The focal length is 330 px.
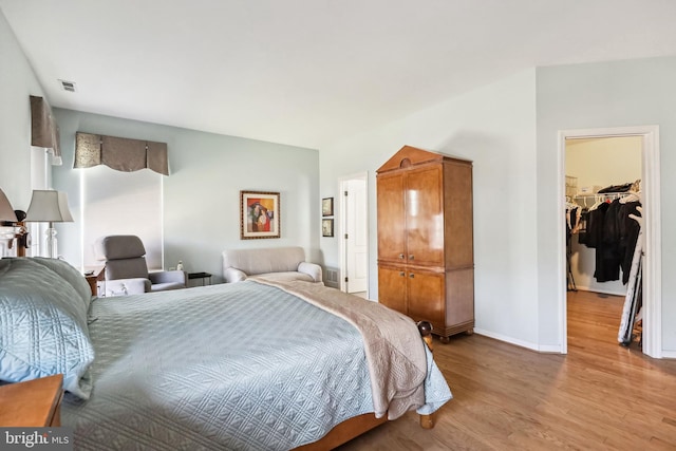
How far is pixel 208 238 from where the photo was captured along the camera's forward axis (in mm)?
5094

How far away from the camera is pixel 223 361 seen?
1.40 metres

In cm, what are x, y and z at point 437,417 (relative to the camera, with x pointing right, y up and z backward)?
(63, -121, -209)

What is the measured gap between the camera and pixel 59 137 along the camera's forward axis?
393 centimetres

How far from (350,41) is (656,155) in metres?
2.84

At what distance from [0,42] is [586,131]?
15.2 ft

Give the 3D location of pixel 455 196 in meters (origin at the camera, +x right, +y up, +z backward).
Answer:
(1.24, 0.30, -3.49)

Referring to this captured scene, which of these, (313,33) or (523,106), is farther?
(523,106)

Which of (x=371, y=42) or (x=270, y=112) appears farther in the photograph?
(x=270, y=112)

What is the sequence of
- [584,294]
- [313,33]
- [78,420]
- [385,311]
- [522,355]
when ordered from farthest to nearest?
[584,294] → [522,355] → [313,33] → [385,311] → [78,420]

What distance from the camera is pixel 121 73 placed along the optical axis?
3129 mm

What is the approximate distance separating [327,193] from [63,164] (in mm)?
3752

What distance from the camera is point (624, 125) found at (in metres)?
2.97

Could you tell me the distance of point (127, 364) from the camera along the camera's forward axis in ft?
4.32

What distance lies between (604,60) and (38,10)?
14.7 ft

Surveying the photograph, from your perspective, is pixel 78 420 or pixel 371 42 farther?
pixel 371 42

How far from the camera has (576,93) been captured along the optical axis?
3.10 meters

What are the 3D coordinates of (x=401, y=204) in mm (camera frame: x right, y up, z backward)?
(724, 239, -3766)

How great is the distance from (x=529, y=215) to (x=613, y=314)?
2.35 metres

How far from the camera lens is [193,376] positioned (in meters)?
1.29

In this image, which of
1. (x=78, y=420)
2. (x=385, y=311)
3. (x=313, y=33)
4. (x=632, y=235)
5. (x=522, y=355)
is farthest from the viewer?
(x=632, y=235)

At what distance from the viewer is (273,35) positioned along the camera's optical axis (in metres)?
2.55

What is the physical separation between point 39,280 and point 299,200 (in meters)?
4.75
